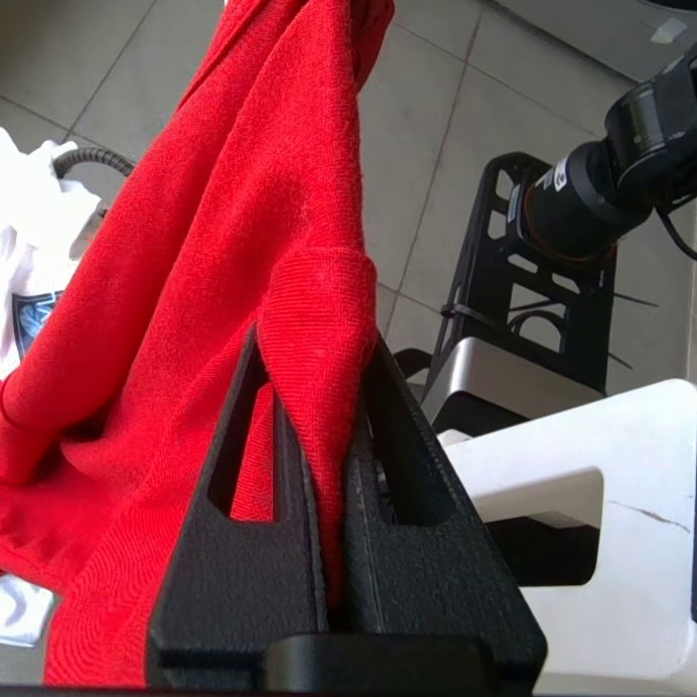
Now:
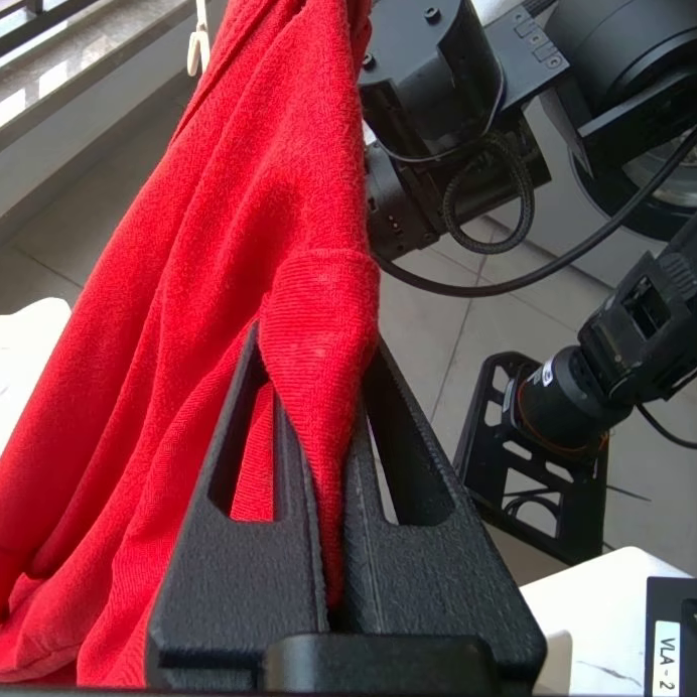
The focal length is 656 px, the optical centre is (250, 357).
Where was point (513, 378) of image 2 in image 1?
[518, 183]
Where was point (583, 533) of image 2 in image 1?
[588, 346]
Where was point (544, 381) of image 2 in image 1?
[556, 185]
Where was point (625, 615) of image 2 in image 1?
[671, 455]
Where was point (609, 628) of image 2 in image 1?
[651, 468]
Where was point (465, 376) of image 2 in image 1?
[458, 181]
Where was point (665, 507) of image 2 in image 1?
[648, 300]
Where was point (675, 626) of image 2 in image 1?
out of view
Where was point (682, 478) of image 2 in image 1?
[667, 270]
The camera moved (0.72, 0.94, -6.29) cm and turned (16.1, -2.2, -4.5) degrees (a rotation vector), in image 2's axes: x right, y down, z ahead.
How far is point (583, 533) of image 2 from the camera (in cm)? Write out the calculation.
Match in image 1: (588, 346)
Lens distortion: small
Without the rotation = (588, 346) rotated by (-16.1, 2.2, 4.5) degrees = (628, 566)
Shift in x = 628 − 583 = 45 px
Pixels from centre = 628 − 250 = 378 px
Depth = (focal length × move right − pixels from centre × move ahead) / shift = (656 × 0.72 − 378 × (-6.29)) / 45 = (472.32 − (-2377.62)) / 45 = 2849.94 / 45 = 63.3 cm
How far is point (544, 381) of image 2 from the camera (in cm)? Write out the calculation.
Match in image 1: (556, 185)
Lens distortion: small
Without the rotation = (556, 185) rotated by (-16.1, 2.2, 4.5) degrees = (584, 397)
Shift in x = 584 − 544 = 40 px
Pixels from centre = 584 − 250 = 334 px
Depth = (focal length × move right − pixels from centre × move ahead) / shift = (656 × 0.72 − 334 × (-6.29)) / 40 = (472.32 − (-2100.86)) / 40 = 2573.18 / 40 = 64.3 cm
